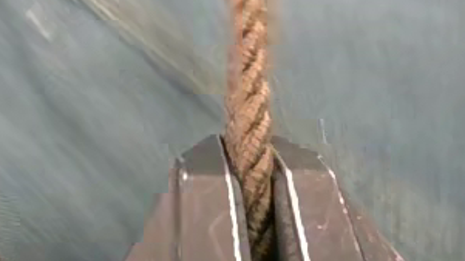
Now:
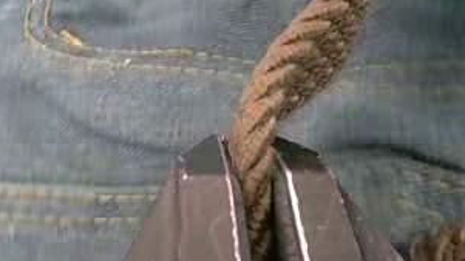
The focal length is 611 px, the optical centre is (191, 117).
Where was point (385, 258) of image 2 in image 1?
on the gripper
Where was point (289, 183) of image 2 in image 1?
on the gripper
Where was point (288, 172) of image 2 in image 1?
on the gripper
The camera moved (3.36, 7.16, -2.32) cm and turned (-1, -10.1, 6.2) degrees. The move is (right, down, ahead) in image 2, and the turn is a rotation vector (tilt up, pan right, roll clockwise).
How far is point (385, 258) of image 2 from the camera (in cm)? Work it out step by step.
Same point in image 1: it moves with the camera, so can't triangulate
Depth by eye ≈ 6.9 cm
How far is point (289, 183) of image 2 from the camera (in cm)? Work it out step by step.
Same point in image 1: it moves with the camera, so can't triangulate
Depth by eye ≈ 7.7 cm
